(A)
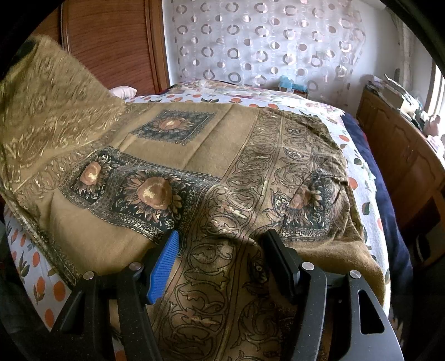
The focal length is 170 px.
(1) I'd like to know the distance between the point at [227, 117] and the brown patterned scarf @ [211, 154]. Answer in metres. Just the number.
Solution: 0.101
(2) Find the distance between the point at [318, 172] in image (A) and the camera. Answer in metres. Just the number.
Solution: 0.172
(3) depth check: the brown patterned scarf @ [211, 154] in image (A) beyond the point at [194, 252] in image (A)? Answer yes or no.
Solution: yes
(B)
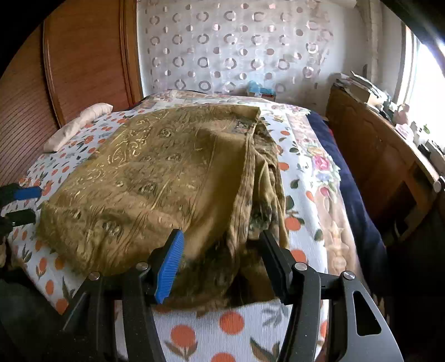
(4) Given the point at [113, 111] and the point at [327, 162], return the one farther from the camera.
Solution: point at [113, 111]
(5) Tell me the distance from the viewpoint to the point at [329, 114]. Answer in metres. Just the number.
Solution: 1.639
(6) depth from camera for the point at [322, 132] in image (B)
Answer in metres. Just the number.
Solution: 1.023
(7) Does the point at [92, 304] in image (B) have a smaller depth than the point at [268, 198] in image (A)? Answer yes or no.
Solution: yes
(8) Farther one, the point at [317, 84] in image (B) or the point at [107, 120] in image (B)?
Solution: point at [317, 84] in image (B)
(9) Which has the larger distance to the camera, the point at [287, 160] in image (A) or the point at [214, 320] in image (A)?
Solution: point at [287, 160] in image (A)
